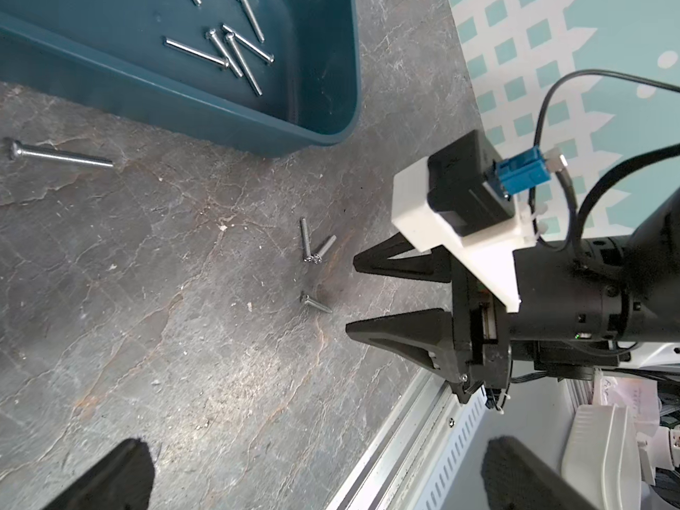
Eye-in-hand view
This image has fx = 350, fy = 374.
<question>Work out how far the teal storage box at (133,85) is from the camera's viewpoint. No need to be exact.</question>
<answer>approx. 0.15 m</answer>
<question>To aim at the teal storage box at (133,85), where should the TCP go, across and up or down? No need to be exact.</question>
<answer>left by 0.08 m / up by 0.08 m</answer>
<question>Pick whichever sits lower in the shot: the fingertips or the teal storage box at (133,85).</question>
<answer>the fingertips</answer>
